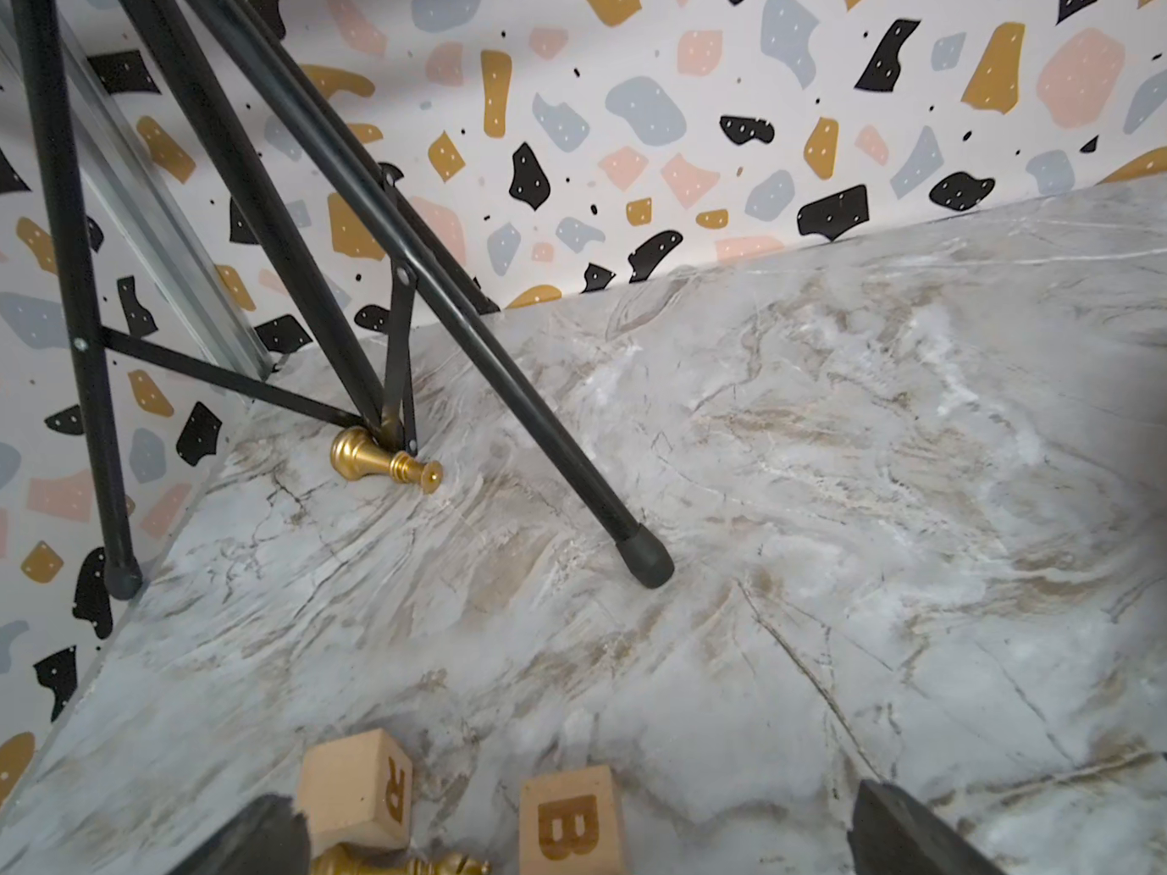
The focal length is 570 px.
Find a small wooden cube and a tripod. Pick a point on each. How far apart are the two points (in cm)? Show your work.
Small wooden cube: pixel (574, 839), depth: about 16.9 cm
Tripod: pixel (428, 274), depth: about 20.5 cm
Offset across the image: about 17.8 cm
Depth offset = 20.5 - 16.9 = 3.6 cm
Total distance = sqrt(offset across the image^2 + depth offset^2) = sqrt(17.8^2 + 3.6^2) = 18.2 cm
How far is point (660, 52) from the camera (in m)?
0.386
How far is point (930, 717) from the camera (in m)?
0.198
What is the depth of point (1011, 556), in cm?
23.3
